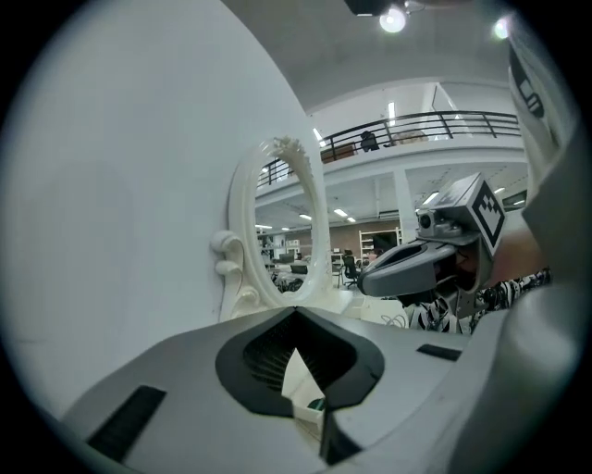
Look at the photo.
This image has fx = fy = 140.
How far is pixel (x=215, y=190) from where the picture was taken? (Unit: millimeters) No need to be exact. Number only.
306
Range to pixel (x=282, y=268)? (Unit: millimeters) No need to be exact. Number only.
3956
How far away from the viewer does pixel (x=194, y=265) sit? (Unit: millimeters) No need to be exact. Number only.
253
